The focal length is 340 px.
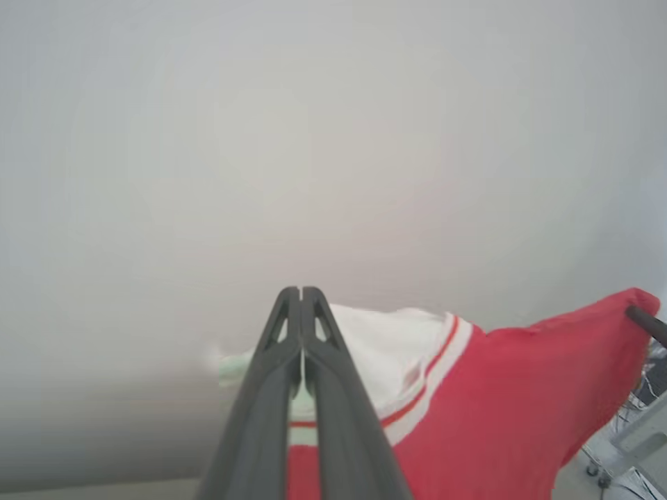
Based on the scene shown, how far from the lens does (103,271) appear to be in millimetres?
258

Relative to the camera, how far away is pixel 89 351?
291 mm

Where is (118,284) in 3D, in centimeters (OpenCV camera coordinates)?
(-17.9, 2.9, 26.8)

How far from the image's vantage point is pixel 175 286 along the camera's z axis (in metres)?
0.290

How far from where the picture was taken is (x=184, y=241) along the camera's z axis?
0.892ft

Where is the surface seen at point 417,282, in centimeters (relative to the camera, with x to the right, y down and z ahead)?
(9.7, 3.8, 40.5)

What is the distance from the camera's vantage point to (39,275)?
0.789 feet

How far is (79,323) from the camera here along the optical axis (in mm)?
273

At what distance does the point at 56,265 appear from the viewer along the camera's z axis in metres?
0.242

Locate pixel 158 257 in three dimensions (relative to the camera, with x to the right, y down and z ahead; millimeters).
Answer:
(-145, 6, 270)

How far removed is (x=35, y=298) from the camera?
0.249 metres

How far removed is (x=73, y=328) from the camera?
0.273 m
